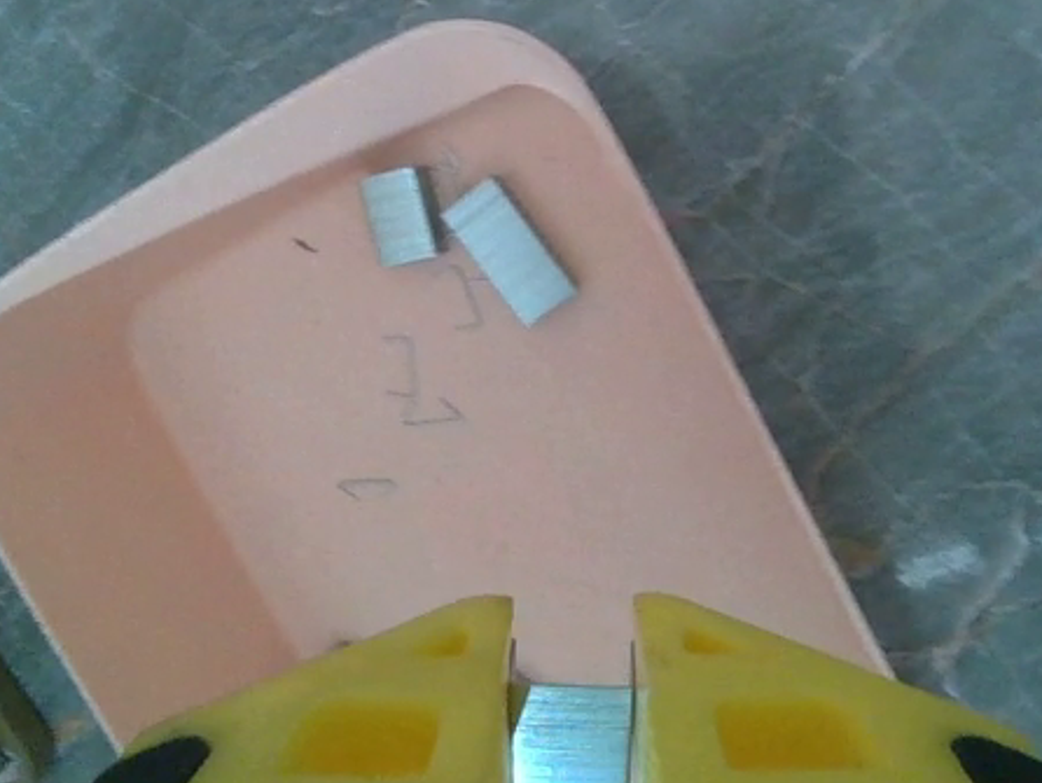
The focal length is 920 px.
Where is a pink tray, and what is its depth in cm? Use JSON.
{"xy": [176, 403], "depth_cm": 19.9}
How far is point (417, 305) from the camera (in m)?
0.182
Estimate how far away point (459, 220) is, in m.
0.172
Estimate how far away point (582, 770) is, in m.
0.093
